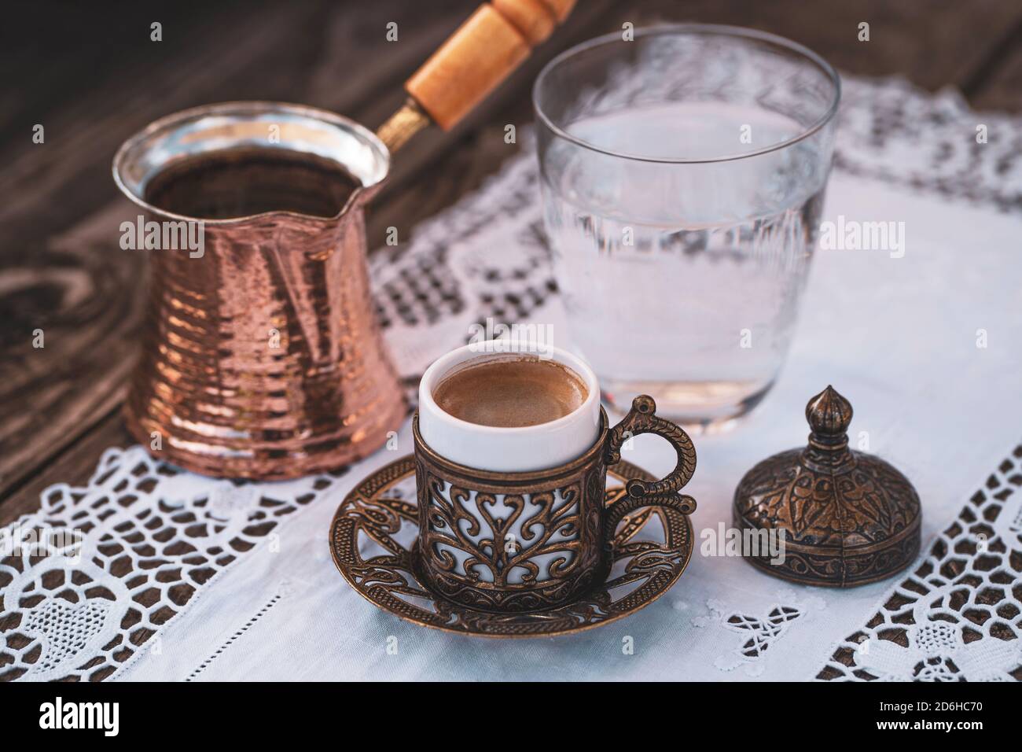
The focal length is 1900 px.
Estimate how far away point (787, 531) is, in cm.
55.1
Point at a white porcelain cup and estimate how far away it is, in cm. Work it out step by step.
Position in the image: (507, 440)
Edges: (419, 411), (599, 424)
Span in the image = √((599 − 419)² + (424 − 411)²) = 180 px
True span ≈ 4.9 cm
Depth = focal length × true span / span in the image = 1900 × 4.9 / 180 = 51.7 cm
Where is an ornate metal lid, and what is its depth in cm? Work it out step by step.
Position in the image: (828, 507)
Edges: (756, 465), (913, 557)
Span in the image = √((913 − 756)² + (557 − 465)²) = 182 px
True span ≈ 5.3 cm
Depth = focal length × true span / span in the image = 1900 × 5.3 / 182 = 55.3 cm
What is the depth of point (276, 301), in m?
0.591
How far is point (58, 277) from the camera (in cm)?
72.1
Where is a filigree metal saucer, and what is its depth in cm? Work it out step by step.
Position in the image: (407, 596)
Edges: (330, 551), (680, 572)
Span in the image = √((680 − 330)² + (572 − 551)²) = 351 px
True span ≈ 10.2 cm
Depth = focal length × true span / span in the image = 1900 × 10.2 / 351 = 55.2 cm
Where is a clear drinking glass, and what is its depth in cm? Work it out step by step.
Position in the image: (685, 206)
Edges: (680, 421), (689, 24)
Span in the image = √((689 − 680)² + (421 − 24)²) = 397 px
True span ≈ 12.9 cm
Depth = focal length × true span / span in the image = 1900 × 12.9 / 397 = 61.7 cm
